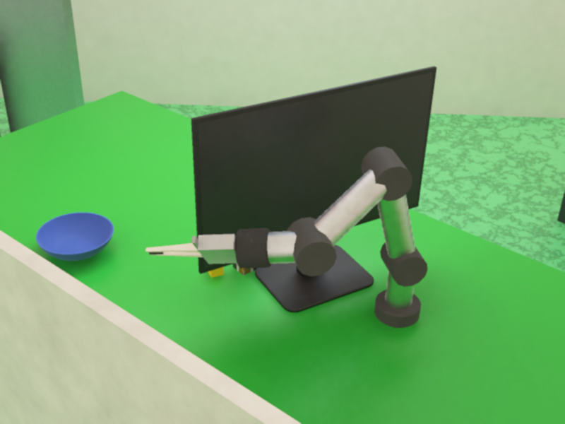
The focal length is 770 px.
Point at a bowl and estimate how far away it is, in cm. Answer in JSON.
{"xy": [75, 235], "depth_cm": 176.7}
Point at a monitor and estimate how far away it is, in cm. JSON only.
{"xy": [306, 169], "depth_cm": 149.0}
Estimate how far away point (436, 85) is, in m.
4.03
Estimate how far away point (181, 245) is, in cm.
131.6
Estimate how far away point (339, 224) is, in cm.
129.6
